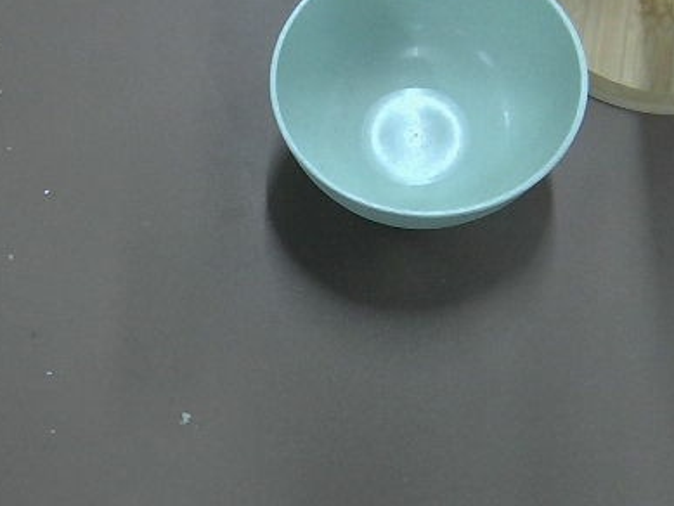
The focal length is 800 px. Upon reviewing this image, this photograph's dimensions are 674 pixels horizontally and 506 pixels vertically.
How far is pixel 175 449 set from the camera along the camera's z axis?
1.158 feet

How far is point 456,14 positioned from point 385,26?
3.4 centimetres

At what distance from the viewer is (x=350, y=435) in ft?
1.162

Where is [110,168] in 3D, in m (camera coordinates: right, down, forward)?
(-0.115, -0.043, 0.402)

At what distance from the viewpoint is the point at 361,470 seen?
34.9 centimetres

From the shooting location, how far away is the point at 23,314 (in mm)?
376

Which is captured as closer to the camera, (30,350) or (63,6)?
(30,350)

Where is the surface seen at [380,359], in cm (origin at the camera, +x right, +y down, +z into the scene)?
(1.9, 4.9, 36.6)

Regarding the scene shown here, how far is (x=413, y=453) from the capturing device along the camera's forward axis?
0.351 metres

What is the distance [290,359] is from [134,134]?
0.144 m

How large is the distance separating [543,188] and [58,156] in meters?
0.242

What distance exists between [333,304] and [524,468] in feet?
0.361

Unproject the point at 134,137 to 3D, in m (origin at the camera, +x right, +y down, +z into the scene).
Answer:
(-0.104, -0.059, 0.407)

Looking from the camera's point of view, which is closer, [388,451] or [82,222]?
[388,451]

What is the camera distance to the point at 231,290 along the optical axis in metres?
0.378

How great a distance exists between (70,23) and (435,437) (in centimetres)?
29.1

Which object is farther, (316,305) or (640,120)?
(640,120)

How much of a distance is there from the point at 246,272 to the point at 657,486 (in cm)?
20.1

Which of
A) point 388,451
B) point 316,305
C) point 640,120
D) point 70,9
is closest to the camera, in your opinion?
point 388,451

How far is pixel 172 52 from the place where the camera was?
0.424 metres

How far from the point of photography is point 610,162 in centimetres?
39.7

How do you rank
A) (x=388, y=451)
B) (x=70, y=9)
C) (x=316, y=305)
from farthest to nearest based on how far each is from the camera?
(x=70, y=9), (x=316, y=305), (x=388, y=451)

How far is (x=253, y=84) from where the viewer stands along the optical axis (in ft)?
1.366
